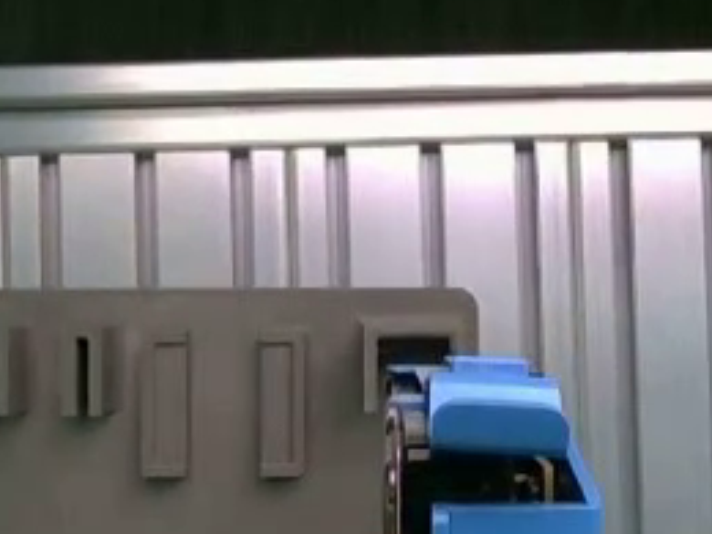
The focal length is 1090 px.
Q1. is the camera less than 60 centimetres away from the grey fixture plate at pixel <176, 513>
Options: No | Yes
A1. Yes

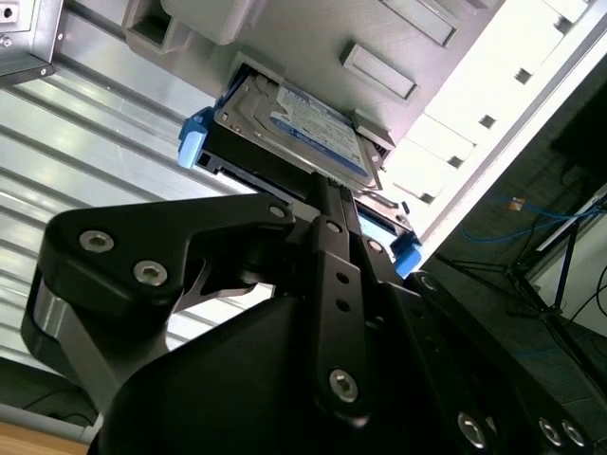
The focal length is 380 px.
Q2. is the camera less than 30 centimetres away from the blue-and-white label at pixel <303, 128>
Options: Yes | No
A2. Yes

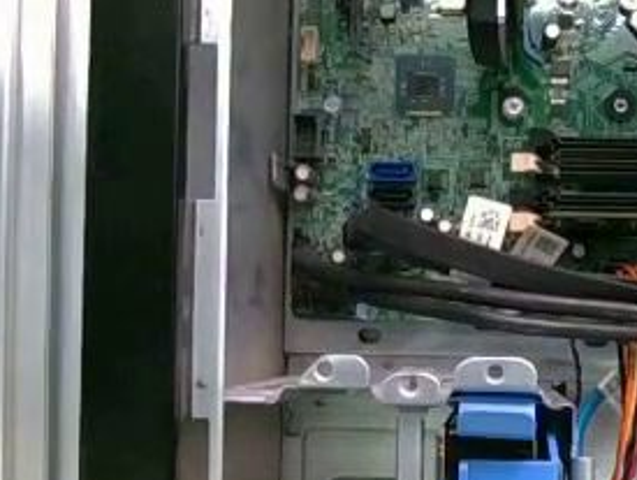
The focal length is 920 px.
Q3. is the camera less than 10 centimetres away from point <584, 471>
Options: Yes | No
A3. No

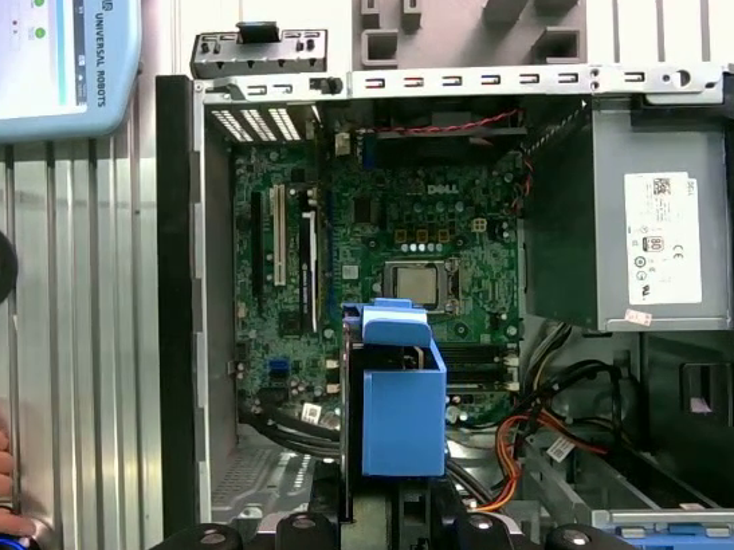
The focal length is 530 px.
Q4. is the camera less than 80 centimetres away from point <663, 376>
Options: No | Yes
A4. Yes

